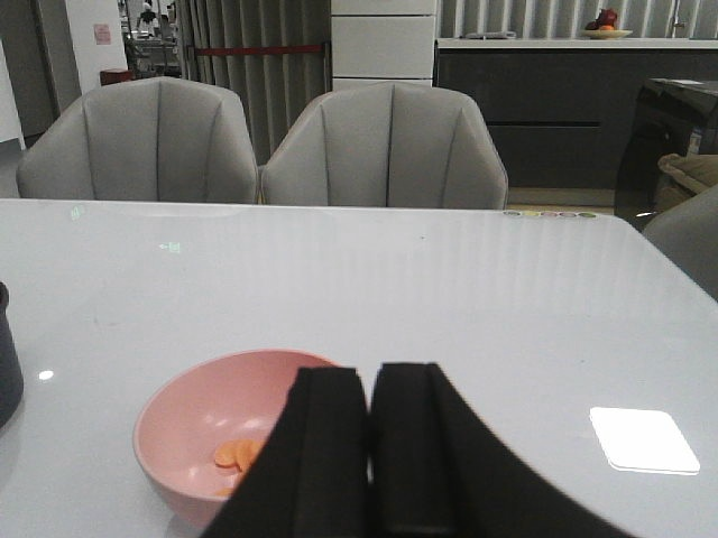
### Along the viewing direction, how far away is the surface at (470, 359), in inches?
19.7 inches

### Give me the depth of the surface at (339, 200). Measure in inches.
48.8 inches

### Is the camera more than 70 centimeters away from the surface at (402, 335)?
nope

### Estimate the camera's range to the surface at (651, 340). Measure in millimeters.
531 millimeters

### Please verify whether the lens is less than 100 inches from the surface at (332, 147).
yep

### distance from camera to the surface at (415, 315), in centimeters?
57.9 centimeters

